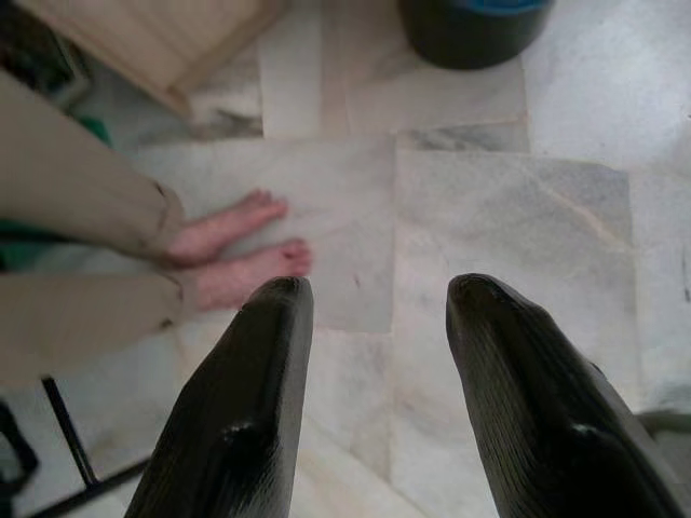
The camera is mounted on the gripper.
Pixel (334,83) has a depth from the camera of 77.2 cm.
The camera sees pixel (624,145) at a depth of 62.3 cm.
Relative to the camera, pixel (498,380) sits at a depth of 7.1 cm.
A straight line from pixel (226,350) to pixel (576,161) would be 68.6 cm long.
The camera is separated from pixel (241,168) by 79.2 cm.
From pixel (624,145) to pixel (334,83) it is 47.2 cm.
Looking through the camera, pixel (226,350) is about 6.8 cm away.
